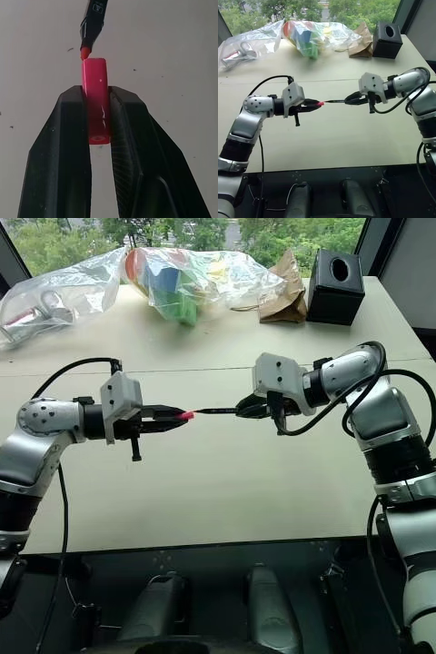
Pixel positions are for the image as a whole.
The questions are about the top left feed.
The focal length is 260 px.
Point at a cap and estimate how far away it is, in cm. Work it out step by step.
Location: (95, 93)
Edge pixels: (93, 58), (99, 144)
Size in the image = √((99 - 93)² + (144 - 58)²) = 86 px
Actual size ≈ 3.2 cm
Distance = focal length × actual size / size in the image = 260 × 3.2 / 86 = 9.7 cm
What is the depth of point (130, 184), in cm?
6.3
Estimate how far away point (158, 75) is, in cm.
21.2
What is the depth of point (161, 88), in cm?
20.4
